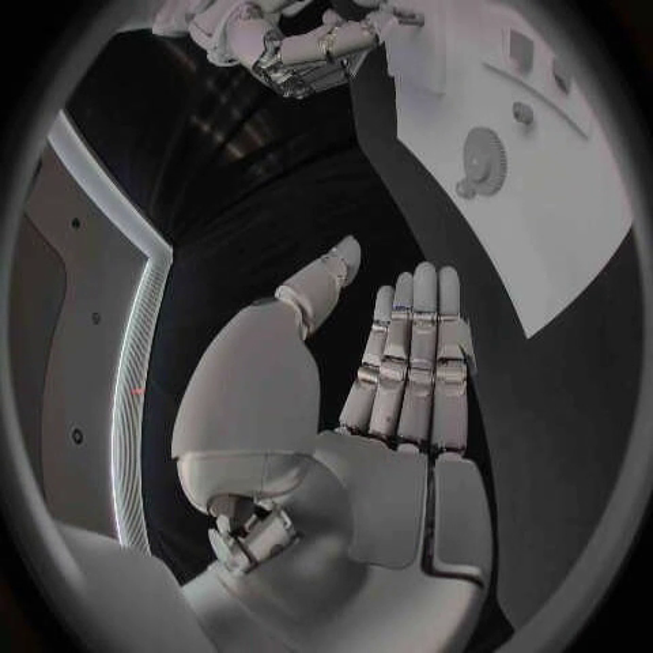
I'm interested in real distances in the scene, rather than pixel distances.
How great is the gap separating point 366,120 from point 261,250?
2.886ft

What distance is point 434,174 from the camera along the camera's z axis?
244 millimetres

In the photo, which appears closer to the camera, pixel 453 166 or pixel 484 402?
pixel 453 166

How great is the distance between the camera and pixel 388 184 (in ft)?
1.63

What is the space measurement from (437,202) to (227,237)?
1446mm

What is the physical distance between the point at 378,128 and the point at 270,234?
3.003ft

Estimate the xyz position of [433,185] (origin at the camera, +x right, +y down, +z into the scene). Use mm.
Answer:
(187, -203, 265)

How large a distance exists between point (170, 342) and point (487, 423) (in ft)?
5.62

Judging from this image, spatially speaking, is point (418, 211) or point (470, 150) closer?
point (470, 150)

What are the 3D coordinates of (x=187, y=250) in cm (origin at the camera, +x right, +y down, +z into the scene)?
(-132.5, -55.4, 134.7)

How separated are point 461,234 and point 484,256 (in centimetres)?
5.8

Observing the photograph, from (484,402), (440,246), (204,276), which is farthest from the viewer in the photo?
(204,276)

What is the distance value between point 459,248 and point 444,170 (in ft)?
0.34

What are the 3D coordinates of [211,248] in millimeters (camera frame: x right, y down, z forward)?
(-961, -503, 1263)

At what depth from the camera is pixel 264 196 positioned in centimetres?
126.4

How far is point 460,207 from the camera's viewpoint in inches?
8.14

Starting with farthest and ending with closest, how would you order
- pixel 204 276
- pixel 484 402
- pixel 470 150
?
pixel 204 276
pixel 484 402
pixel 470 150

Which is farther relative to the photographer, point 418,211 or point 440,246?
point 418,211

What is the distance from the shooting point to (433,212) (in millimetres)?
302

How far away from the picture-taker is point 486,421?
0.25 metres

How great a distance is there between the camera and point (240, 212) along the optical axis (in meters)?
1.30

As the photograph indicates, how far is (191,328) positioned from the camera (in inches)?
42.06

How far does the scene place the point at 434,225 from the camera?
0.31m
